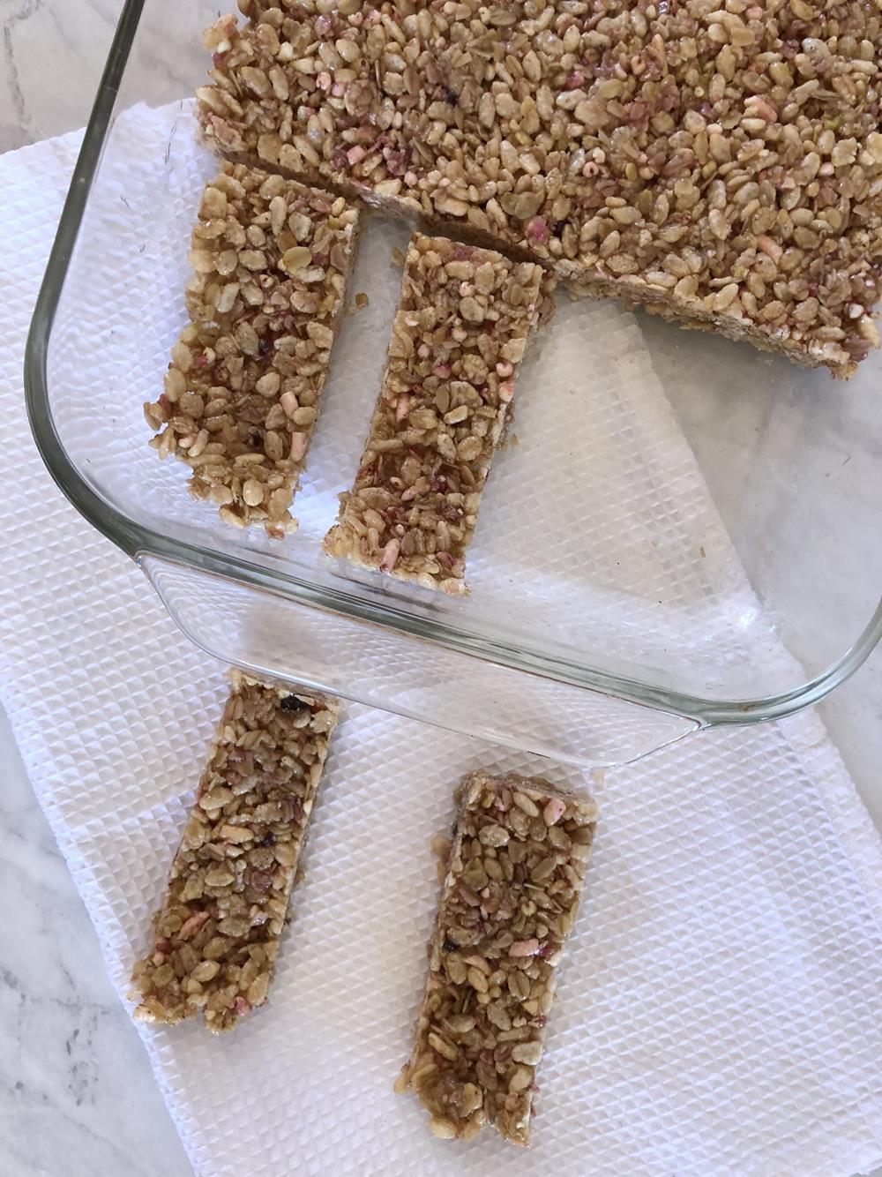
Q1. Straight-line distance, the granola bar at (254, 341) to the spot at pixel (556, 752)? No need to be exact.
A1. 5 inches

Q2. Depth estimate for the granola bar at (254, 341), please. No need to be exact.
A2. 14 inches

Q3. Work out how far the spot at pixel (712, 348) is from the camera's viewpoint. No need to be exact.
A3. 15 inches

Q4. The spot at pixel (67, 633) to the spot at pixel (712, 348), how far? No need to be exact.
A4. 8 inches

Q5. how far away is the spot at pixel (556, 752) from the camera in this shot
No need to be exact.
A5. 14 inches

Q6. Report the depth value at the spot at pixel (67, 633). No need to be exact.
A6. 14 inches

